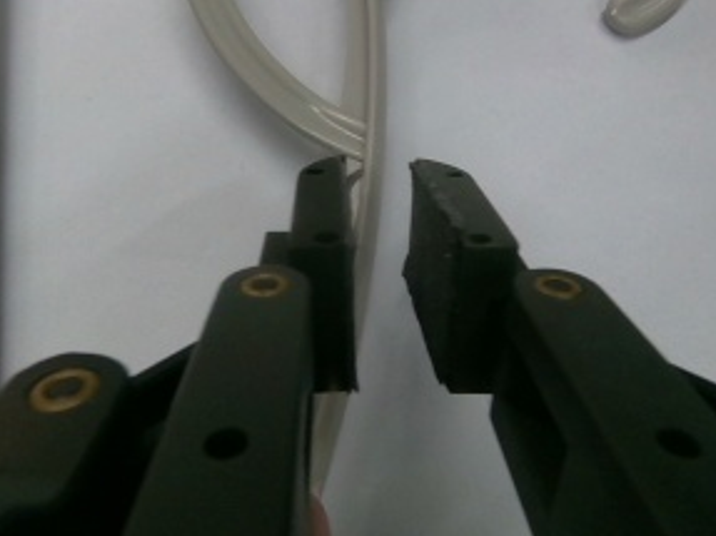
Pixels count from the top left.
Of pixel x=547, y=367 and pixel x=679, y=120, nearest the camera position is pixel x=547, y=367.
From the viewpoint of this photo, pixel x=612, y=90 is 135 mm away.
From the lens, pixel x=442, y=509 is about 113 mm away.
